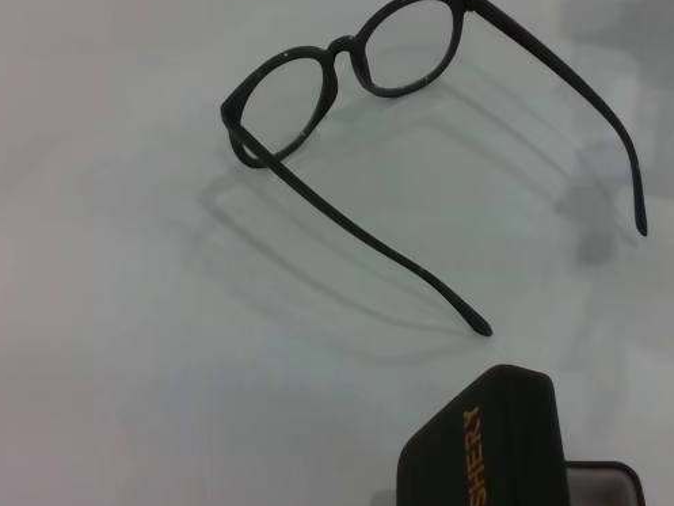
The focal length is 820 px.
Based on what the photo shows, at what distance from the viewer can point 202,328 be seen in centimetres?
34.1

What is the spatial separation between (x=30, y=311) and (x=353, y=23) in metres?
0.246

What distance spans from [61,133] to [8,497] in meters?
0.197

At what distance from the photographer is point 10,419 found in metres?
0.317

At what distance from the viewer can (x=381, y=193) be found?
390 mm

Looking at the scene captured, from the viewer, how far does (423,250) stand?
36.6 cm

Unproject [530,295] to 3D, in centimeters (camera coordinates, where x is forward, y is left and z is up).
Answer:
(34.7, -8.2, -1.8)

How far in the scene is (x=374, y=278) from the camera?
0.356 metres

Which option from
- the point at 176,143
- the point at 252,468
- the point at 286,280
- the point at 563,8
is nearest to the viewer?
the point at 252,468

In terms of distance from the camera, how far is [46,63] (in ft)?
1.524

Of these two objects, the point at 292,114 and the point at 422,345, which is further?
the point at 292,114

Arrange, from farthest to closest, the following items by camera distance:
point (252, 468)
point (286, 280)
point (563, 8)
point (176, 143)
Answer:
point (563, 8), point (176, 143), point (286, 280), point (252, 468)

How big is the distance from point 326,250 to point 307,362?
0.060m

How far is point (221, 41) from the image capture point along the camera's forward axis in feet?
1.553

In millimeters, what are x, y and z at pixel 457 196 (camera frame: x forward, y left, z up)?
(387, -57, 27)

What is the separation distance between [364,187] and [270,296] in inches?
3.02

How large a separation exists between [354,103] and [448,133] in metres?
0.053

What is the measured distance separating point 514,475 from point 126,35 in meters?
0.365

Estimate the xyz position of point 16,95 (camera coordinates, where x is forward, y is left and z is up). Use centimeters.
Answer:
(44.6, 17.0, 8.4)

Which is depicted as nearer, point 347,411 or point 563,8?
point 347,411

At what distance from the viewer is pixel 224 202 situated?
38.9cm

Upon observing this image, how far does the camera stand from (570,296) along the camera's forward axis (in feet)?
1.135

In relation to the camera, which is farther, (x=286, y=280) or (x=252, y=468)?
(x=286, y=280)
